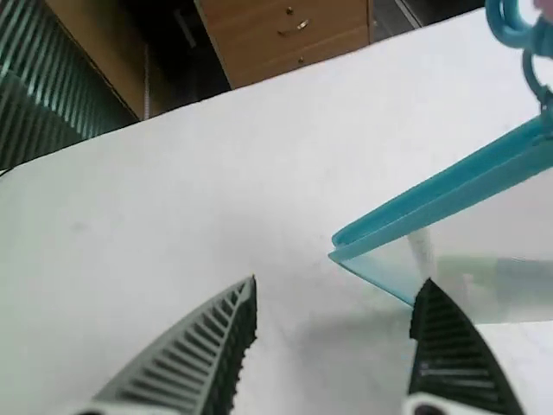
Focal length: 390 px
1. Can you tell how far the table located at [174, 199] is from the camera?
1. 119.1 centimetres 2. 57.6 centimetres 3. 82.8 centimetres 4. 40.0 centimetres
4
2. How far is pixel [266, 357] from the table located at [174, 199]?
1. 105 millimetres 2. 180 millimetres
2
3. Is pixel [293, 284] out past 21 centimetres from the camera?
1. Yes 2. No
1
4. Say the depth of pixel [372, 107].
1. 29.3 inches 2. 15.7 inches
2
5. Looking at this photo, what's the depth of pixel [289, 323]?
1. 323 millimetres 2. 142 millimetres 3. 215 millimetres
1
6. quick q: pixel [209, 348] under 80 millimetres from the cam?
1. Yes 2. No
2
